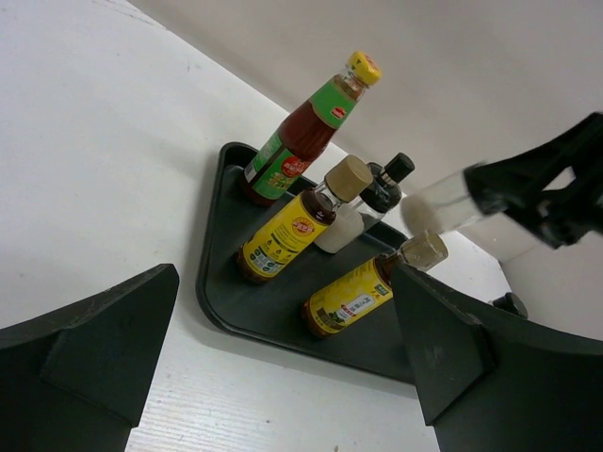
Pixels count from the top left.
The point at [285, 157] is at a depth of 14.8 inches.
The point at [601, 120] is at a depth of 12.6 inches.
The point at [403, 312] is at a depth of 5.3 inches.
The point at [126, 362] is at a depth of 4.2 inches.
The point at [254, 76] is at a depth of 23.9 inches.
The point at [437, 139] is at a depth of 26.7 inches.
